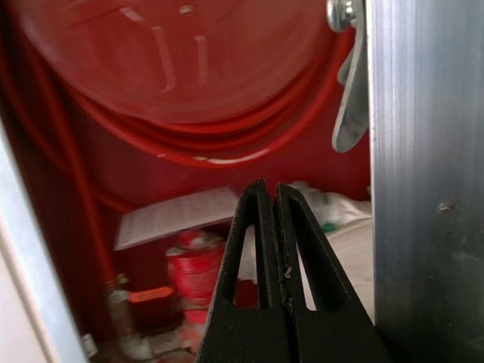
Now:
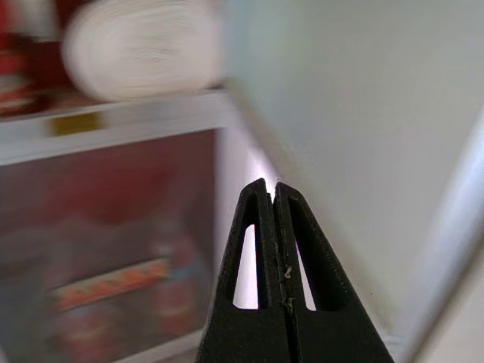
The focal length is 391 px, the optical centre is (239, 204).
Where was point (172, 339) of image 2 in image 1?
out of view
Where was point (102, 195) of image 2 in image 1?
out of view
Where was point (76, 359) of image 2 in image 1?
out of view
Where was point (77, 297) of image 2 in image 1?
out of view
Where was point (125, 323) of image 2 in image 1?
out of view
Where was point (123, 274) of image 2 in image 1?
out of view
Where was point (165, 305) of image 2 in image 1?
out of view
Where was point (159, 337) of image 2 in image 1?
out of view
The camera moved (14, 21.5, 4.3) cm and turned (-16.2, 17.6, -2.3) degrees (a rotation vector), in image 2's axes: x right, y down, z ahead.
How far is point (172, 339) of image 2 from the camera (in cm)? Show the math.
In image 1: out of view, so can't triangulate
Estimated depth ≈ 116.2 cm
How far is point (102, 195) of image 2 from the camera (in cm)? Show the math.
In image 1: out of view, so can't triangulate
Estimated depth ≈ 78.1 cm
